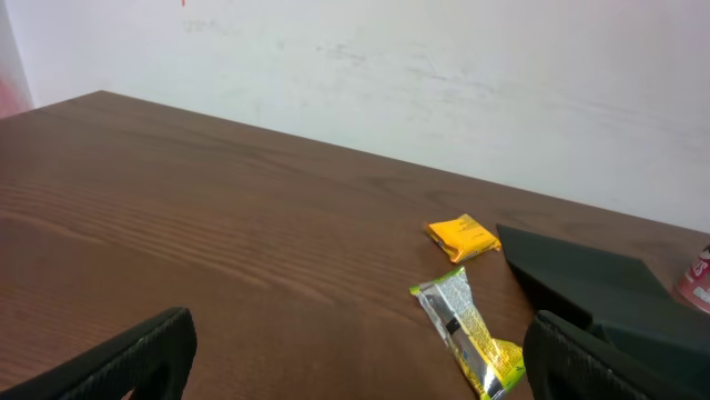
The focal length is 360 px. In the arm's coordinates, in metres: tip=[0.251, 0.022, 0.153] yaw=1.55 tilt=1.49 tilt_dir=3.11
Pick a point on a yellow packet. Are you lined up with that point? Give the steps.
Yellow packet: at (459, 235)
Where the gripper would land if it went straight down: below the picture
Gap right in the picture ≈ 0.144 m
Gap up in the picture ≈ 0.268 m
Picture right, in the arm's axes = (cos(yaw), sin(yaw)) = (cos(1.55), sin(1.55)) = (0.021, 1.000)
Picture up, in the arm's axes = (-sin(yaw), cos(yaw)) = (-1.000, 0.021)
Move = gap right × picture right + gap up × picture up = 0.144 × (0.021, 1.000) + 0.268 × (-1.000, 0.021) = (-0.265, 0.150) m
New position = tip + move = (0.251, 0.022) + (-0.265, 0.150) = (-0.014, 0.172) m
Length of the move = √((-0.265)² + 0.150²) = 0.305 m
Lined up (within 0.02 m)? 0.305 ≥ 0.02, so no
